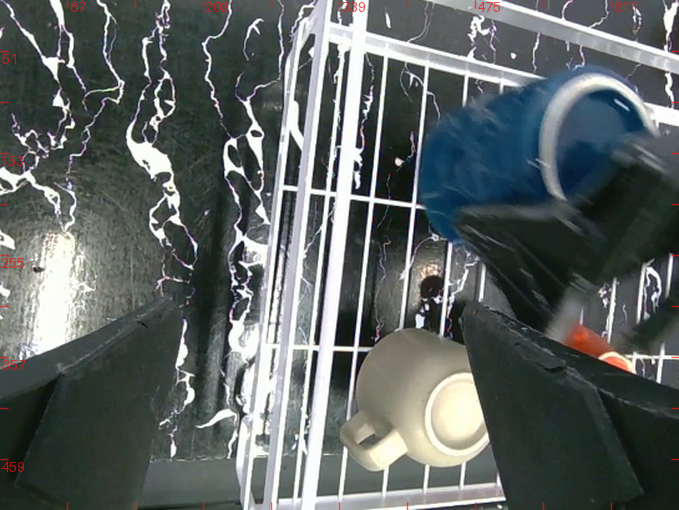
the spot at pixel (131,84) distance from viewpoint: 27 cm.
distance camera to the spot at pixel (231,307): 29 cm.
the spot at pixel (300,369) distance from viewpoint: 31 cm.
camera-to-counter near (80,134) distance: 26 cm.
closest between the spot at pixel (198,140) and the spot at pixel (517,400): The spot at pixel (517,400).
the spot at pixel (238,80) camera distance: 29 cm.
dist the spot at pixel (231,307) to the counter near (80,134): 13 cm.
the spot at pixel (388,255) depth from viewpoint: 33 cm.
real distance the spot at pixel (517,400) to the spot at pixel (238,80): 25 cm.
